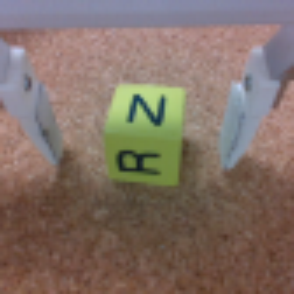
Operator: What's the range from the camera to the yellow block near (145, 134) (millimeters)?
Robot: 157 mm
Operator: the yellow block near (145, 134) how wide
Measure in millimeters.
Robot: 32 mm
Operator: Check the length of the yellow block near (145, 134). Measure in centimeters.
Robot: 4 cm
